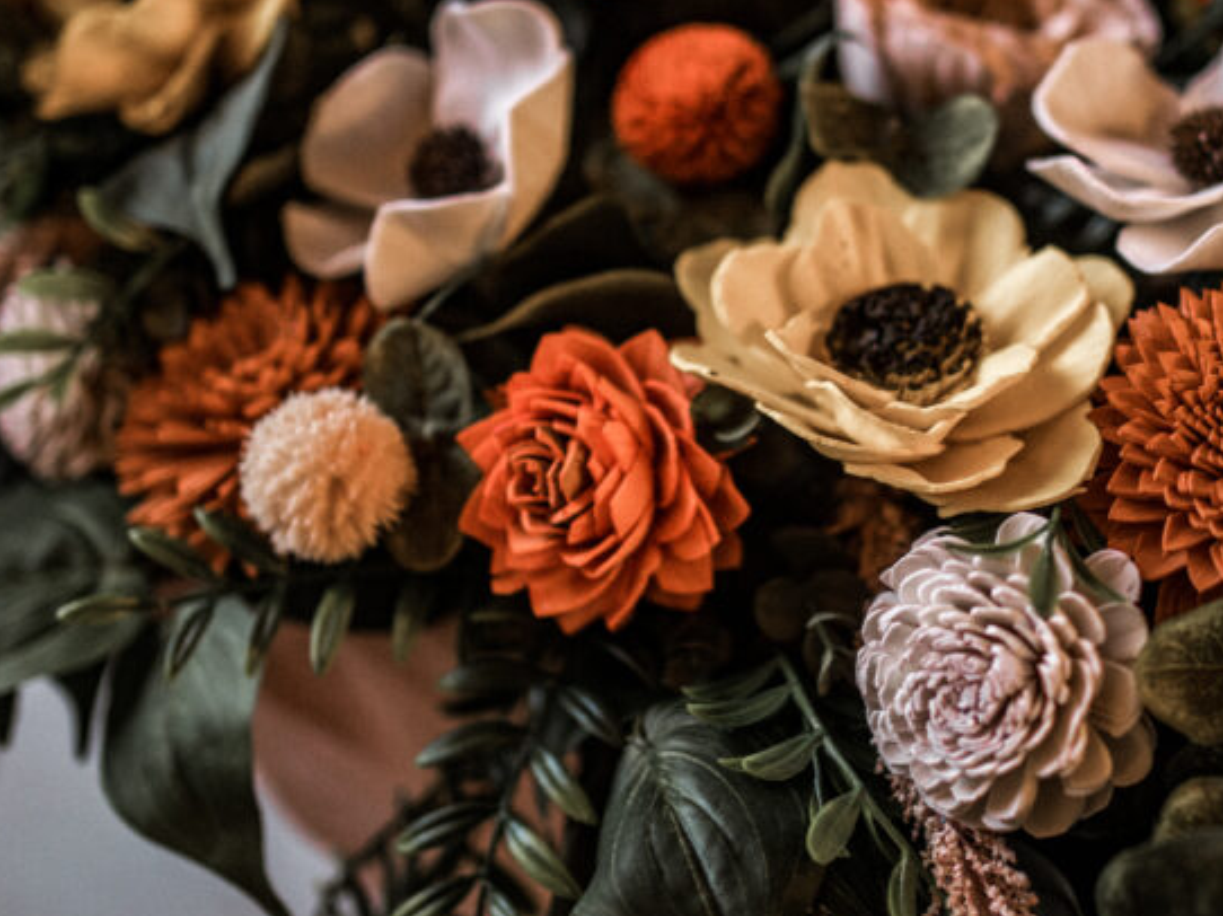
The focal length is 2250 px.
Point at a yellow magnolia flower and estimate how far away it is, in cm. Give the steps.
Location: (912, 339)
Endpoints: (680, 260), (1090, 395)
Size in the image = sqrt((1090 - 680)^2 + (395 - 260)^2) = 432 px
True size: about 9.7 cm
Depth = focal length * true size / size in the image = 2250 * 9.7 / 432 = 50.5 cm
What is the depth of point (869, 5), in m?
0.567
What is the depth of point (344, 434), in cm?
51.1
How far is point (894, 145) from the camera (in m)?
0.555
